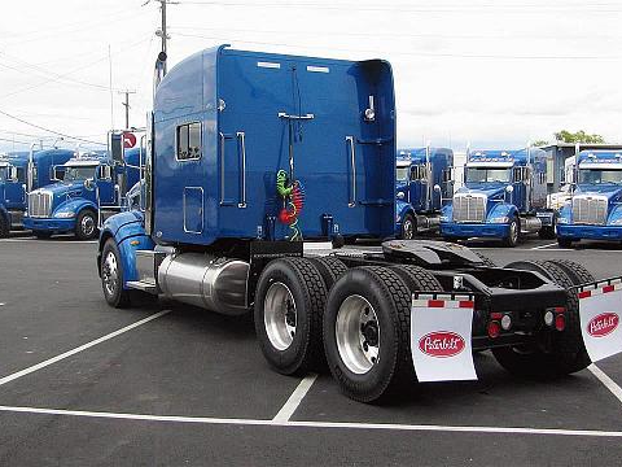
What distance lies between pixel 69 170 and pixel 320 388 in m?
24.7

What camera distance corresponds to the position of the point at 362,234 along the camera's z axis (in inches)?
388

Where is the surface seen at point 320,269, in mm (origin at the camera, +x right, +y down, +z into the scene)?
(87, 318, 7368)

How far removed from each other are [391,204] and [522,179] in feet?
62.4

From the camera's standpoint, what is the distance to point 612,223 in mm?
24355

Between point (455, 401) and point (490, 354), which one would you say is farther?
point (490, 354)

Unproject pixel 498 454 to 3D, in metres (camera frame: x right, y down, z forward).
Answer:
(1.16, 1.37, 5.13)

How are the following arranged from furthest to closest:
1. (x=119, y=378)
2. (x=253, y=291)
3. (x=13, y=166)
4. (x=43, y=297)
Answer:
(x=13, y=166), (x=43, y=297), (x=253, y=291), (x=119, y=378)

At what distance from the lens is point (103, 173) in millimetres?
28498

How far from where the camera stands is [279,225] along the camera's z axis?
9045 millimetres

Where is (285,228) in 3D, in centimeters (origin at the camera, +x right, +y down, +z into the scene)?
(-28, -5, 907)

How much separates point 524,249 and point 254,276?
17651 mm

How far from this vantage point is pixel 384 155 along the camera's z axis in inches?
383

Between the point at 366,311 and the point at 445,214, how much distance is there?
2063 cm

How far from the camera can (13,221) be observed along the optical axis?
3106 centimetres

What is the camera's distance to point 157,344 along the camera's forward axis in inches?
348

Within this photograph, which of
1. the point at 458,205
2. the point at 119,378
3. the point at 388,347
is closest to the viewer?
the point at 388,347

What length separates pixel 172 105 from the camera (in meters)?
9.88

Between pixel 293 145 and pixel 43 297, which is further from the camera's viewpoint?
pixel 43 297

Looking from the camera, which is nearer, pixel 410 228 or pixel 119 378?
pixel 119 378

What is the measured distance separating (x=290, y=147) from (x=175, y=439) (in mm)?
4449

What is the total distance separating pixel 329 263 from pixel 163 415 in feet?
7.19

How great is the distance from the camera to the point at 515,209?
26.1m
